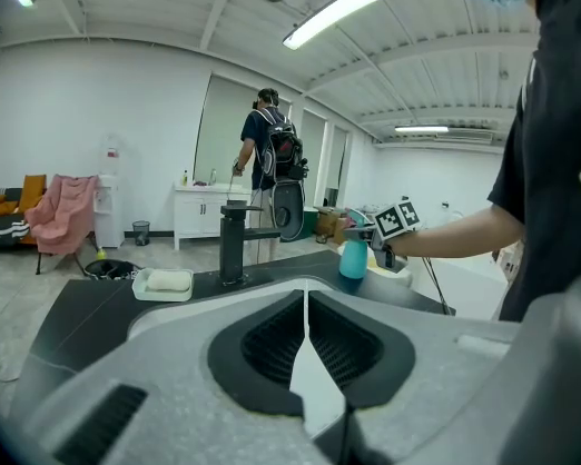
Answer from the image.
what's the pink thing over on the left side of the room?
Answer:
a pink armchair
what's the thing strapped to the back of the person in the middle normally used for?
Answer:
it's a backpack, used for carrying things on your back.
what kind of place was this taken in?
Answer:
it's an indoor room with white walls, a white ceiling and bright strip lights.
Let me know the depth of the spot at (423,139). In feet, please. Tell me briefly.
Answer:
The spot at (423,139) appears at a camera distance of 10 ft.
